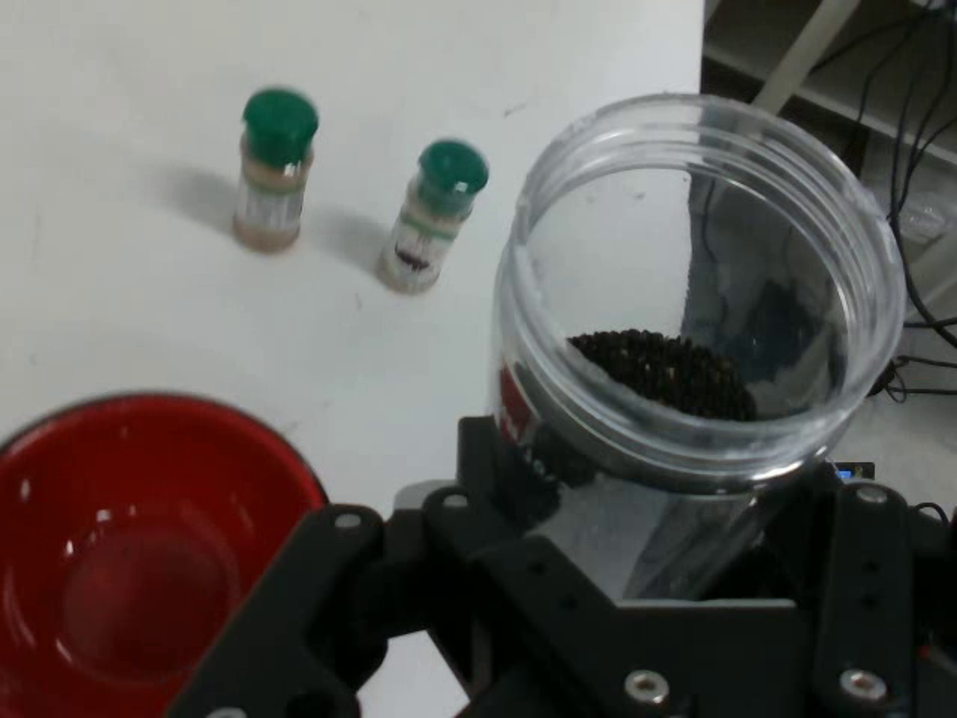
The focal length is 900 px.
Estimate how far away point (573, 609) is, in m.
0.108
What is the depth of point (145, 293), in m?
0.491
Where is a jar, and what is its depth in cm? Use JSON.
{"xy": [280, 118], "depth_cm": 45.0}
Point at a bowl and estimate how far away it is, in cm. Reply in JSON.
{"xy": [151, 504], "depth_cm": 42.8}
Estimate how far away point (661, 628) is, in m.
0.115
